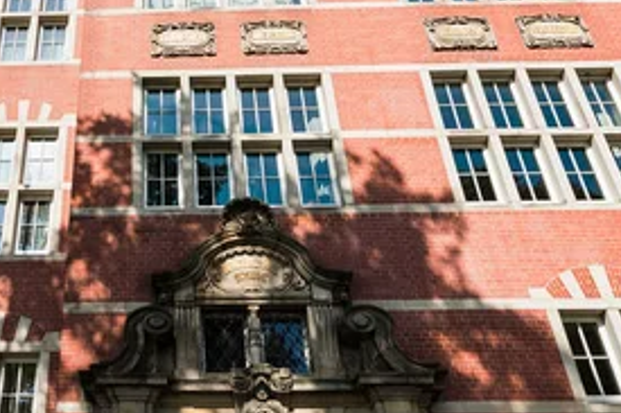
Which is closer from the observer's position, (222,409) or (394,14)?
(222,409)

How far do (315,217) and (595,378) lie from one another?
4.77 m

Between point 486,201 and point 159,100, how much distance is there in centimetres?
623

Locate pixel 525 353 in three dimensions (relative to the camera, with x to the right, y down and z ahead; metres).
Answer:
(3.14, 2.16, 12.84)

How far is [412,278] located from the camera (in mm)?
13187

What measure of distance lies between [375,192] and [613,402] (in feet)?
15.1

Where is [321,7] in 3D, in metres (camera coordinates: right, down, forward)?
(0.23, -4.12, 15.99)

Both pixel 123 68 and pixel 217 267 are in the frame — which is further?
pixel 123 68

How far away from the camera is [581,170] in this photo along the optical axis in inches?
588

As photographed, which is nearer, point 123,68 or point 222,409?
point 222,409

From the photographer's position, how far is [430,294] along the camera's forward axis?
13077mm

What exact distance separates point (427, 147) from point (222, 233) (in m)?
4.31

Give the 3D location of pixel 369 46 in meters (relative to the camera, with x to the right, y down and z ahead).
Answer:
(1.14, -3.20, 15.61)

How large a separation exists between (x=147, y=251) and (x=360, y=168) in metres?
4.09

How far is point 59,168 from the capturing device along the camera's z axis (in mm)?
14430

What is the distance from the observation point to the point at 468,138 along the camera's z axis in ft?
48.7

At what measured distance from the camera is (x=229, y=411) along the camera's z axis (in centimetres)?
1152

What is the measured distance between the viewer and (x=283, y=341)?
40.3 feet

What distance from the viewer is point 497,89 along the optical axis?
51.5 ft

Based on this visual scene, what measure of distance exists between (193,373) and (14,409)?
10.4 ft

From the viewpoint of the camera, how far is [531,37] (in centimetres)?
1604
